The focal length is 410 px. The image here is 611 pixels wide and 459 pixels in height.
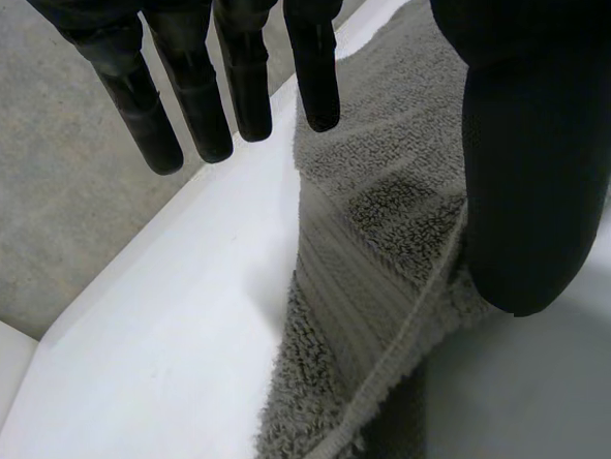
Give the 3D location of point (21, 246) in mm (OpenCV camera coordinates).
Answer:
(-418, 25, 602)

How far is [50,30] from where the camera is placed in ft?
1.834

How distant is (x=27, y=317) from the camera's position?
0.626 metres

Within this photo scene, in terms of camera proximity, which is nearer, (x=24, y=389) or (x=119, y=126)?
(x=24, y=389)

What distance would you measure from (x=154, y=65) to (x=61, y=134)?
167mm

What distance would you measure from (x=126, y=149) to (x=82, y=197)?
98 millimetres

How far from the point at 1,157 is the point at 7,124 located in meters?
0.046

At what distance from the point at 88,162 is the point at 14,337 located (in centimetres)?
27.8

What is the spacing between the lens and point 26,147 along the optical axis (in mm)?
577

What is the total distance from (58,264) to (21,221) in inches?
3.12

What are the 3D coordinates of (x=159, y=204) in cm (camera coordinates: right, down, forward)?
(-23.5, -4.1, 66.1)

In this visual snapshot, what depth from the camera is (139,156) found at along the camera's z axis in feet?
2.080

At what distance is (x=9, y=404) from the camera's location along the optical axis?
501 mm

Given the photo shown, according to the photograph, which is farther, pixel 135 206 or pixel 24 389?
pixel 135 206

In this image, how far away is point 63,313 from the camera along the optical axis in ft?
2.032

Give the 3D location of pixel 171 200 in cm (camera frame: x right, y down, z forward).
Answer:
(-21.2, -4.6, 64.7)

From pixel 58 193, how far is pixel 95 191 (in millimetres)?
49

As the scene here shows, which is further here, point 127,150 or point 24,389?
point 127,150

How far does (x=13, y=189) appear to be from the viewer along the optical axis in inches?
22.95

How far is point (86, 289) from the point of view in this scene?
24.37 inches

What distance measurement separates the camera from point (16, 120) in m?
0.566
